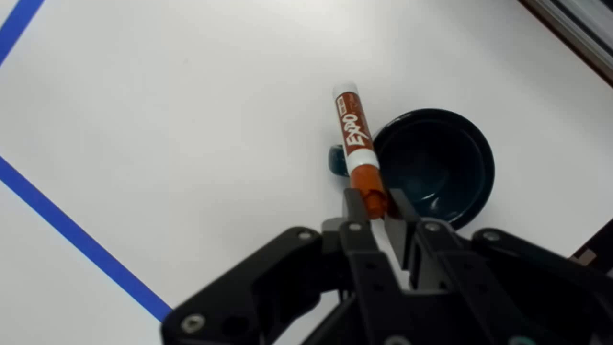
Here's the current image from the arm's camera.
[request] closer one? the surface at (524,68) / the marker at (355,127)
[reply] The marker at (355,127)
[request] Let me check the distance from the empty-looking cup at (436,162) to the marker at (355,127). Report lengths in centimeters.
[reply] About 17.1 cm
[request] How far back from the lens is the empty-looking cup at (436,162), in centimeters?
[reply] About 35.5 cm
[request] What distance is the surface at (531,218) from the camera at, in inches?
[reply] About 14.4 in
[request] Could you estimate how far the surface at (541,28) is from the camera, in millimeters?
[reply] About 345 mm
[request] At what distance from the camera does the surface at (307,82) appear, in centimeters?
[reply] About 36.9 cm
